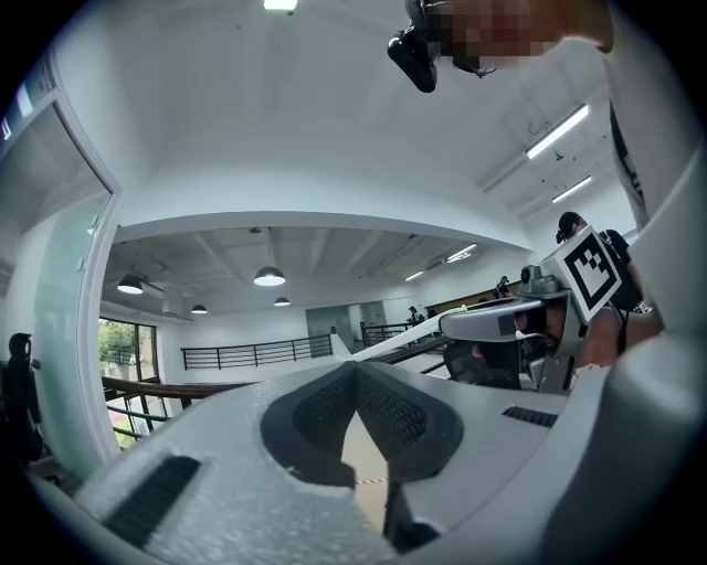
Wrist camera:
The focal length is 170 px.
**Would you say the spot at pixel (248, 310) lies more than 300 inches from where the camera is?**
no

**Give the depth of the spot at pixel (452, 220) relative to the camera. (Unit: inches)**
roughly 80.4 inches

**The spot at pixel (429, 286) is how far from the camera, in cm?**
roughly 770.0 centimetres

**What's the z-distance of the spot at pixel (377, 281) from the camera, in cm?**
roughly 830.8 centimetres

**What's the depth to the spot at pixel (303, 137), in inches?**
roughly 61.1 inches

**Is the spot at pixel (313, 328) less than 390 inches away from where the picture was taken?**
yes

